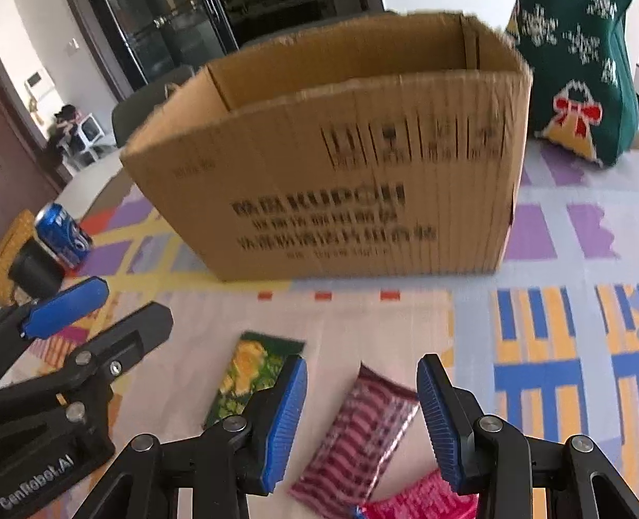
In camera coordinates, the spot at pixel (305,279) has a depth of 25.6 cm.
The spot at pixel (141,137) is at a depth of 18.9 cm.
The actual distance between the spot at pixel (184,120) and the spot at pixel (141,137) is close to 5.3 cm.
Out of the spot at pixel (184,120) and the spot at pixel (396,418), the one further from the camera is the spot at pixel (184,120).
